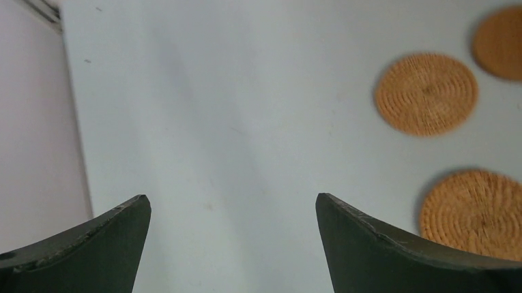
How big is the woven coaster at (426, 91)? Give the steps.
Real span ~ 10.0 cm
Opposite edges: (407, 133), (446, 55)
Span in the image = sqrt((446 - 407)**2 + (133 - 55)**2) = 87 px
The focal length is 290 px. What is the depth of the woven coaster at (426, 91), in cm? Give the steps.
Distance from the camera = focal length * real span / span in the image = 290 * 10.0 / 87 = 33.3 cm
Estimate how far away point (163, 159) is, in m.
0.406
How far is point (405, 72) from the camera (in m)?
0.335
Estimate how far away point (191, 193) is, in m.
0.383
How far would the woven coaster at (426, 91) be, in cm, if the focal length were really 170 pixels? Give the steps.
Distance from the camera = focal length * real span / span in the image = 170 * 10.0 / 87 = 19.5 cm
